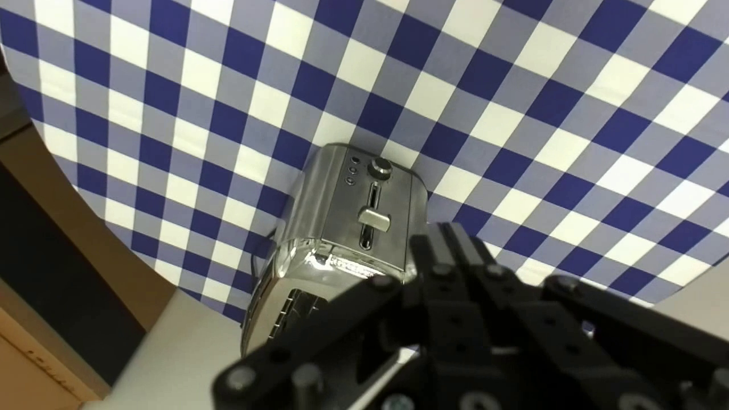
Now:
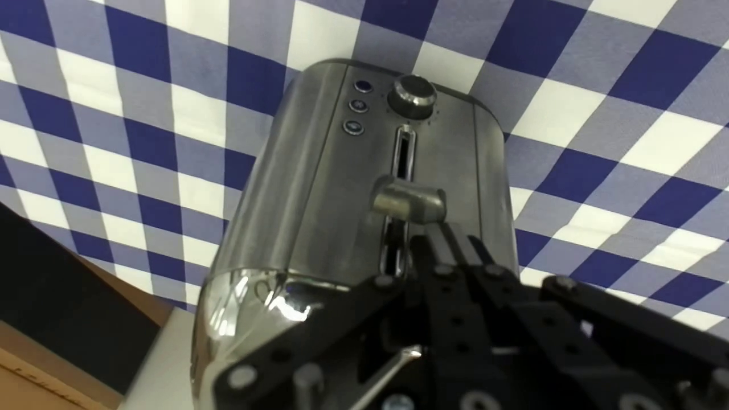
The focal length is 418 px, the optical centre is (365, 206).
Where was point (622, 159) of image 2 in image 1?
[493, 213]
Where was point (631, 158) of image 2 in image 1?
[498, 212]
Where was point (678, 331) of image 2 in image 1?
on the gripper
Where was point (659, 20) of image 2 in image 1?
[504, 142]
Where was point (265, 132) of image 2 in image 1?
[291, 177]
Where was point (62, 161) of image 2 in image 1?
[148, 182]
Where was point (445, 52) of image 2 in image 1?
[399, 146]
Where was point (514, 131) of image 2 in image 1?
[435, 191]
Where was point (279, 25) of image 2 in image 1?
[312, 122]
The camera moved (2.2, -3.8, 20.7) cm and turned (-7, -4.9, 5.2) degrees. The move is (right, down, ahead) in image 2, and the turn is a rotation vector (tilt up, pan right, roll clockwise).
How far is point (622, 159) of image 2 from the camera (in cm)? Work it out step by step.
Match in image 1: (493, 213)
Lens distortion: small
With the camera's turn undone = (493, 213) rotated by (7, 4.9, -5.2) degrees = (532, 147)
Disparity in x = 532 − 622 = -90 px
Pixels from centre = 532 − 365 = 167 px
Depth = (focal length × move right − pixels from centre × move ahead) / disparity = (418 × 2.2 − 167 × 20.7) / (-90) = (919.6 − 3456.9) / (-90) = -2537.3 / (-90) = 28.2 cm
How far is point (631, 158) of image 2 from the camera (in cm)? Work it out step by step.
Match in image 1: (498, 212)
Lens distortion: small
With the camera's turn undone = (498, 212) rotated by (7, 4.9, -5.2) degrees = (537, 146)
Disparity in x = 537 − 631 = -94 px
Pixels from centre = 537 − 365 = 172 px
Depth = (focal length × move right − pixels from centre × move ahead) / disparity = (418 × 2.2 − 172 × 20.7) / (-94) = (919.6 − 3560.4) / (-94) = -2640.8 / (-94) = 28.1 cm
